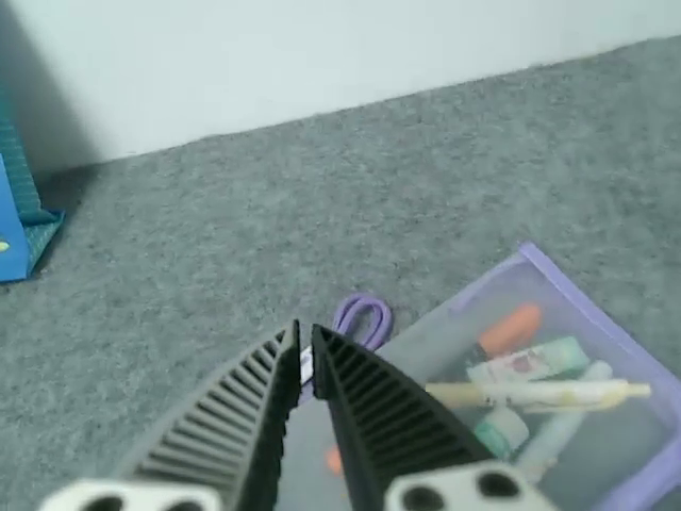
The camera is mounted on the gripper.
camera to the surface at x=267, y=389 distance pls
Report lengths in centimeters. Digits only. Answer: 10.2
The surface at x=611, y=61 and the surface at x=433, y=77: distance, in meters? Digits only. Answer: 0.165
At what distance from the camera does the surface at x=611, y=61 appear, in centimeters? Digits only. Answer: 45.2
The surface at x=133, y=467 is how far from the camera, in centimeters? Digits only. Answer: 8.1
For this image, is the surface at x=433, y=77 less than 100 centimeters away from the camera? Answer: yep
